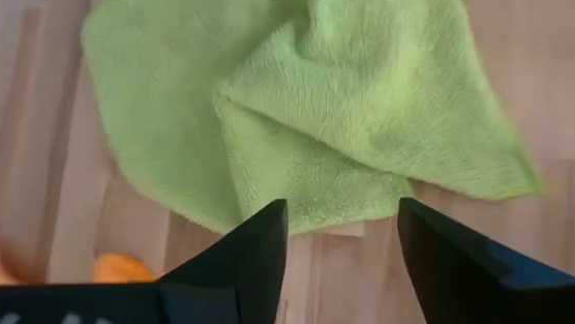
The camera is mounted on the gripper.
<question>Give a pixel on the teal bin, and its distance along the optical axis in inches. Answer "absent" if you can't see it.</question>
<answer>absent</answer>
<question>Measure the gap from the fingertips to the towel at pixel (309, 102). I need it in inches. Answer "absent" if you can't see it.</question>
<answer>4.3 inches</answer>
